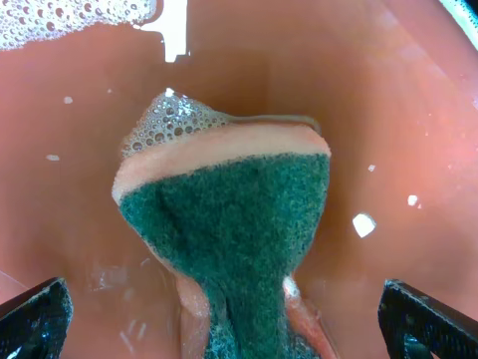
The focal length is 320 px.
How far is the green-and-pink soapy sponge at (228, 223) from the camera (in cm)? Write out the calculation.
Actual span ≈ 4.5 cm
Opposite edges: (133, 227), (319, 221)
Apparent span = √((319 − 133)² + (227 − 221)²) = 186 px
Distance from the camera = focal length × actual span ÷ apparent span = 320 × 4.5 ÷ 186 = 7.7 cm
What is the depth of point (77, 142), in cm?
9.2
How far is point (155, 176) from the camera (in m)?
0.075
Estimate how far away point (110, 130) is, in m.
0.091
